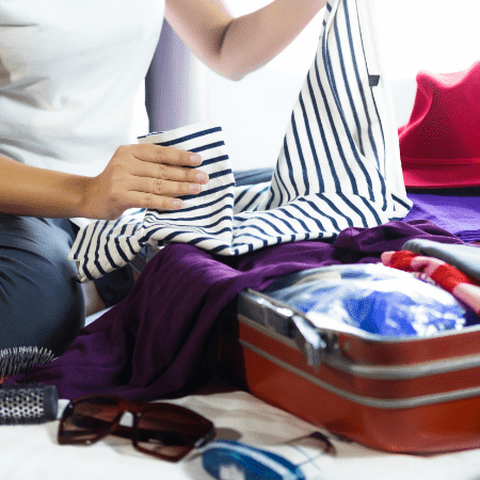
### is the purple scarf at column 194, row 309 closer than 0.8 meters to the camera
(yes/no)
no

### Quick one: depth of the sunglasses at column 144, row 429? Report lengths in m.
1.241 meters

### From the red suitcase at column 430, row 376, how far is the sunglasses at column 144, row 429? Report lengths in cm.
30.7 centimeters

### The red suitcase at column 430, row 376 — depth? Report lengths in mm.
1154 millimeters

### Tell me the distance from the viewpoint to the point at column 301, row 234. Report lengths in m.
1.464 meters

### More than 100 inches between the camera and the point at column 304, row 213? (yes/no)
no

